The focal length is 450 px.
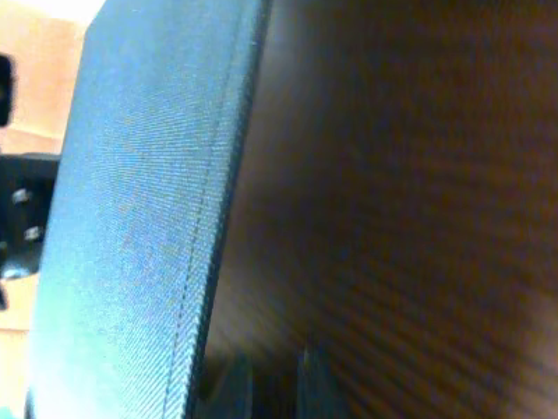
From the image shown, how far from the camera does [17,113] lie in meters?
0.773

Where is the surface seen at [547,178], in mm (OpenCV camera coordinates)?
(62, -7, 109)

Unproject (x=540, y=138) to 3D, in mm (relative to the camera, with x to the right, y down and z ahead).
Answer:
(62, -17, 112)

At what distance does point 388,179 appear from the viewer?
0.149 m

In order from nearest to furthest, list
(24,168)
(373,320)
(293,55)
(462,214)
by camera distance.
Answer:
(462,214), (373,320), (293,55), (24,168)

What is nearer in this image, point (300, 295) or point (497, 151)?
point (497, 151)

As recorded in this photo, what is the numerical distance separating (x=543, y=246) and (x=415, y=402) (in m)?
0.057

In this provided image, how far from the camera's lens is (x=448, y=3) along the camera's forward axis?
0.138 m

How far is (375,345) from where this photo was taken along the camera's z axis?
0.478ft

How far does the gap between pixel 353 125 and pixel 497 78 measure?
0.053 meters

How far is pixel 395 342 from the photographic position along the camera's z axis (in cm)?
13.9

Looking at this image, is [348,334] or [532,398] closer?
[532,398]

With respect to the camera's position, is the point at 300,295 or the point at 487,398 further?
the point at 300,295

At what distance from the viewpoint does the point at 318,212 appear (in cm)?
17.6

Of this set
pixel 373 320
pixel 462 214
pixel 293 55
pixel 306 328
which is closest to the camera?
pixel 462 214

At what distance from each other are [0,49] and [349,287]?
32.54 inches

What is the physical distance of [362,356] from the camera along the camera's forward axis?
0.490 feet

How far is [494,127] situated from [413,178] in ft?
0.089

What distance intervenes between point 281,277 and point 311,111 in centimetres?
7.0

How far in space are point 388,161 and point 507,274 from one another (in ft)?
0.171

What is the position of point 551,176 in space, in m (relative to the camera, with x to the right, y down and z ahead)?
(0.063, -0.008, 0.109)

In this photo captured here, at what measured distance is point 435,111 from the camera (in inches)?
5.40

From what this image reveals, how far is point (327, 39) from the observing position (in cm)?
18.4
